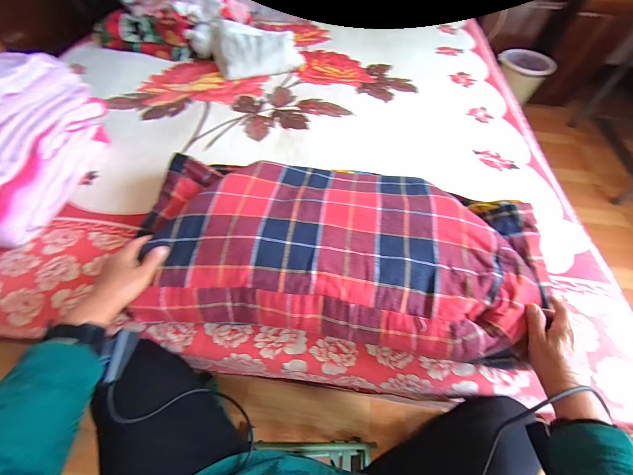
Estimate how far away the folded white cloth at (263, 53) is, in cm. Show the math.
Endpoints: (212, 55), (301, 55)
True size ≈ 33.9 cm
Apparent size = 301 - 212 = 89 px
Focal length ≈ 270 px
Depth = focal length * true size / apparent size = 270 * 33.9 / 89 = 102.8 cm
